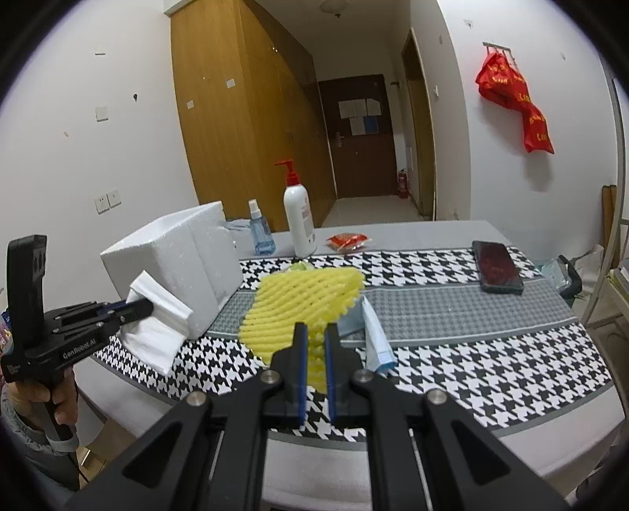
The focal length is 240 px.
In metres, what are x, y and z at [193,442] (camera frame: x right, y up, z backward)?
(-0.034, -0.048, -0.047)

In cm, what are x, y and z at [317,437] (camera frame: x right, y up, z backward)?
(0.2, -15.3, -17.7)

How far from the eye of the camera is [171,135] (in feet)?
4.247

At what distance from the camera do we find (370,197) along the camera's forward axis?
381.0 cm

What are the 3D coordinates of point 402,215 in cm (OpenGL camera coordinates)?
(109.7, 65.1, -283.6)

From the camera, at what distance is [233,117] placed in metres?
1.288

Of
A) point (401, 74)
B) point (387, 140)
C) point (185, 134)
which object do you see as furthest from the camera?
point (387, 140)

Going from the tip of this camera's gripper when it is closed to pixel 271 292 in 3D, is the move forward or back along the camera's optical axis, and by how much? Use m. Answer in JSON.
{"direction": "forward", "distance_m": 0.049}

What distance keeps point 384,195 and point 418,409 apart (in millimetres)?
4053

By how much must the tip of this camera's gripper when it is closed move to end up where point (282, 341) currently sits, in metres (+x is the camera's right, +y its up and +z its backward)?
(-0.023, -0.012, -0.020)

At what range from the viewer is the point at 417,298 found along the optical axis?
32.2 centimetres

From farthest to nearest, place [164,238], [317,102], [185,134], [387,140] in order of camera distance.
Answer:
1. [387,140]
2. [317,102]
3. [185,134]
4. [164,238]

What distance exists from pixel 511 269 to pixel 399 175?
3601 mm

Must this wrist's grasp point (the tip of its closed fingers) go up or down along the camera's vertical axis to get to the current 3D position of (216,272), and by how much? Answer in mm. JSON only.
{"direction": "up", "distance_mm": 28}

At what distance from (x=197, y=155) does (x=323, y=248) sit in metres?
1.504

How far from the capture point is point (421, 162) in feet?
7.969

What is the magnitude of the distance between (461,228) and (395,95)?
3.623 metres

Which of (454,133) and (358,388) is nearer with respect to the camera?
(358,388)

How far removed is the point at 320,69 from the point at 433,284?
13.520 ft

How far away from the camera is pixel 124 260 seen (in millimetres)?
267

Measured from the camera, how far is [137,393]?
228mm

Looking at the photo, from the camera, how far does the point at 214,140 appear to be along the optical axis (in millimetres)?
1394

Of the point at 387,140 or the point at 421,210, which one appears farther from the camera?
the point at 387,140

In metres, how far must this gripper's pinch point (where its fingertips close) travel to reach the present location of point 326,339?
0.021

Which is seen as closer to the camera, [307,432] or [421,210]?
[307,432]

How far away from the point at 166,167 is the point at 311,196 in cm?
160.0

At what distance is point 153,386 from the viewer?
9.52 inches
